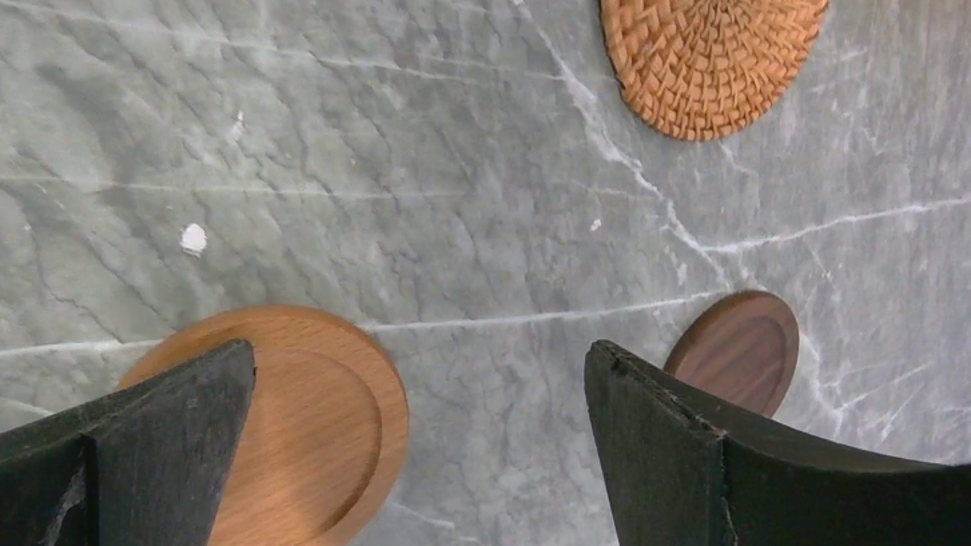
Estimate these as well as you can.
I wonder which is closer to the gripper fingertips, the orange-brown coaster at (322, 445) or the woven-textured disc at (712, 24). The orange-brown coaster
